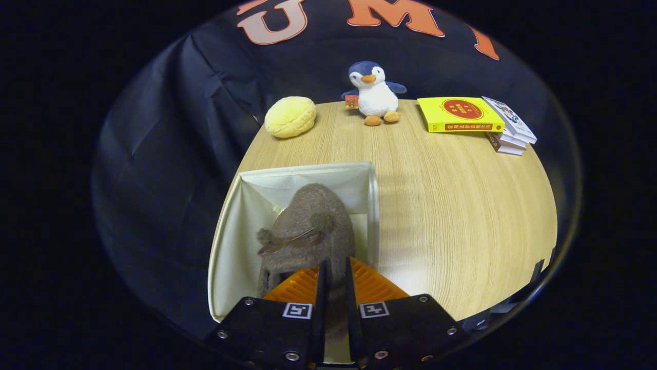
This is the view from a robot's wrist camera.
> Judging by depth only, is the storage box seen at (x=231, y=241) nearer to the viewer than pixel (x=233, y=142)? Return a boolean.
True
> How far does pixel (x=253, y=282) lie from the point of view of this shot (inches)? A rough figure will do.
9 in.
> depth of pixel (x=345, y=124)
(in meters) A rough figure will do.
0.48 m.
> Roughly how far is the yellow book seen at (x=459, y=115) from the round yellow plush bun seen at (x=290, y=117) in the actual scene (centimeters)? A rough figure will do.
48 cm.
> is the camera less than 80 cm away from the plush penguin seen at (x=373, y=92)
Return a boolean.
True
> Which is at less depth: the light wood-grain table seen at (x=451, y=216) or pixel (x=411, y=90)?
The light wood-grain table seen at (x=451, y=216).
